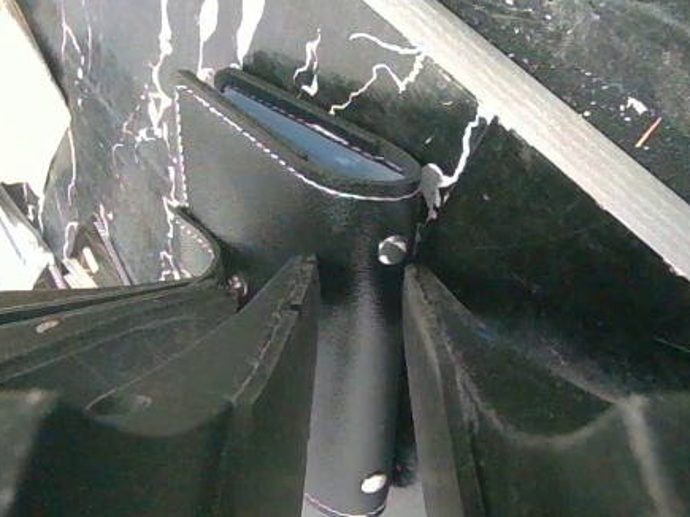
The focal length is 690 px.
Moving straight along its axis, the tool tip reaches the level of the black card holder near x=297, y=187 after 1 centimetre.
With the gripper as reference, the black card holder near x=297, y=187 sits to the left.
